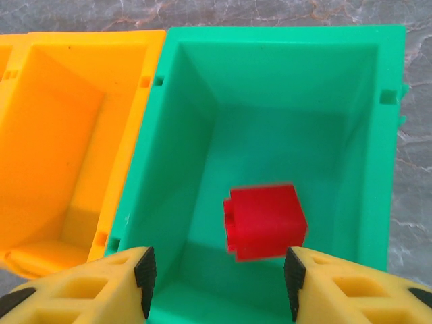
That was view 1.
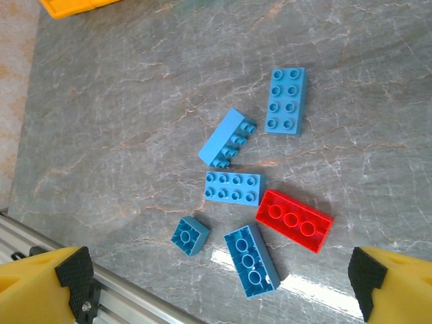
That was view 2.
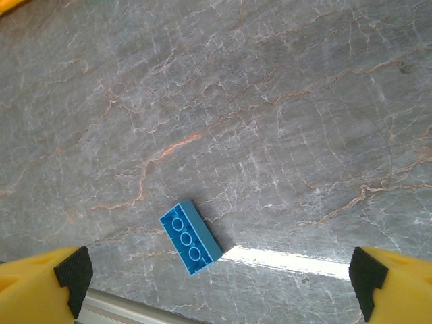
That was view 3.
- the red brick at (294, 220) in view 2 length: 6.4 cm.
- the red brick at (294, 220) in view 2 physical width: 3.4 cm.
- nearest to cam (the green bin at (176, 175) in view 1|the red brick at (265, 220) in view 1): The red brick.
